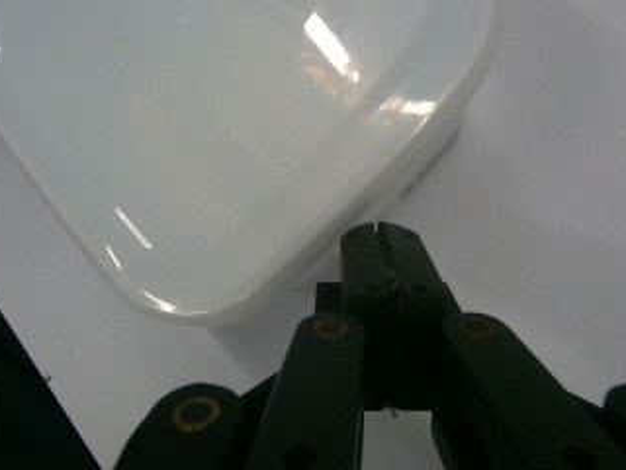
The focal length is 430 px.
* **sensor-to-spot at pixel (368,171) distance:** 14.8 centimetres.
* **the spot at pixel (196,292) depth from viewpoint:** 16.4 centimetres.
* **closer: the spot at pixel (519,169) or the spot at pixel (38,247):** The spot at pixel (519,169).
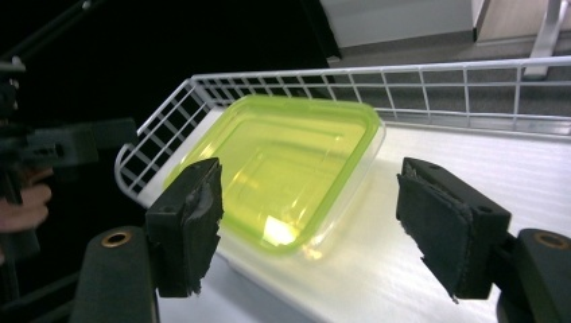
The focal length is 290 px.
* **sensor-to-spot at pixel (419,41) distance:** 147.3 centimetres.
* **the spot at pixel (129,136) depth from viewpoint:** 26.5 centimetres.
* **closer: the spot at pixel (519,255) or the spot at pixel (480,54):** The spot at pixel (519,255).
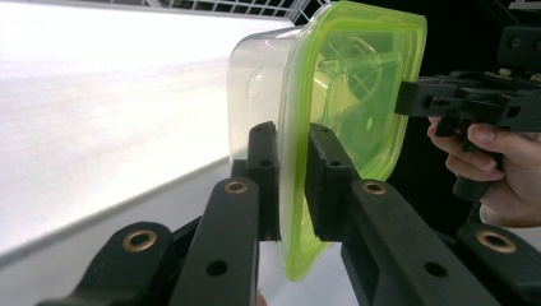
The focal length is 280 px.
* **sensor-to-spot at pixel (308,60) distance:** 9.5 centimetres.
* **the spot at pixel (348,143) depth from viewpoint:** 19.8 centimetres.
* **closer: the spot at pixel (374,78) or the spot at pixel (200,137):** The spot at pixel (374,78).
